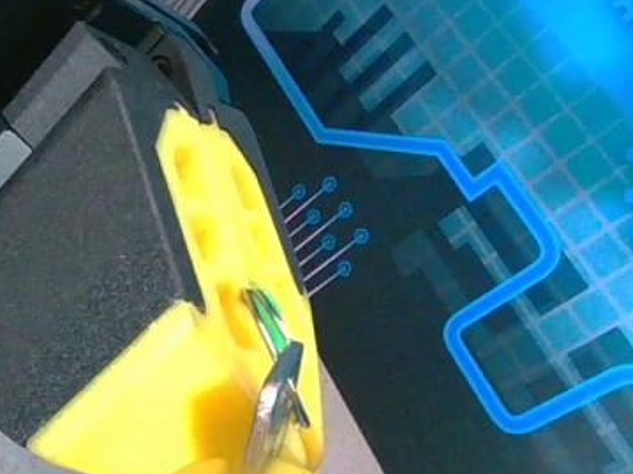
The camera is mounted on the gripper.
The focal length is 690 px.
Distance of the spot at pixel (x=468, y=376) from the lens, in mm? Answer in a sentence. The camera depth at the spot at pixel (x=468, y=376) is 729 mm.
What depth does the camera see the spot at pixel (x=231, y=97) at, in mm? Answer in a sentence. The camera is separated from the spot at pixel (x=231, y=97) by 895 mm.
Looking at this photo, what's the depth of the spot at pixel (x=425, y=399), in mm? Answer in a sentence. The spot at pixel (x=425, y=399) lies at roughly 750 mm from the camera.
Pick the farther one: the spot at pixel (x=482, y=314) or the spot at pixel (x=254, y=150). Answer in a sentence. Seen from the camera, of the spot at pixel (x=482, y=314) and the spot at pixel (x=254, y=150) the further one is the spot at pixel (x=482, y=314).
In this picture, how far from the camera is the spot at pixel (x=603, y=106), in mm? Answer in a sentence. In camera coordinates, the spot at pixel (x=603, y=106) has a depth of 668 mm.
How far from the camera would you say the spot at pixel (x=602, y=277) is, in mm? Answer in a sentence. From the lens, the spot at pixel (x=602, y=277) is about 667 mm away.
